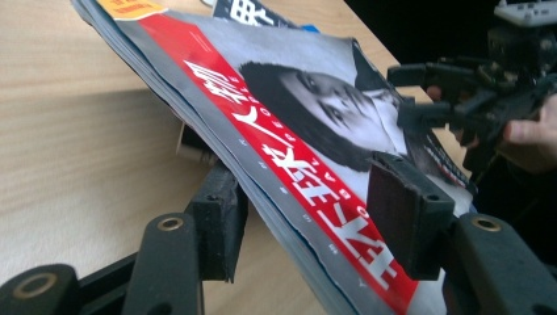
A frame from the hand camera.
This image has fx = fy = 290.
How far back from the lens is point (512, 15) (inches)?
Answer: 9.7 inches
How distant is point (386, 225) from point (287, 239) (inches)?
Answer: 1.4 inches
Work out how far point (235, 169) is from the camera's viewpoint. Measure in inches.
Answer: 3.5 inches
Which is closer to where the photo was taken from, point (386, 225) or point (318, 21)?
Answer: Point (386, 225)
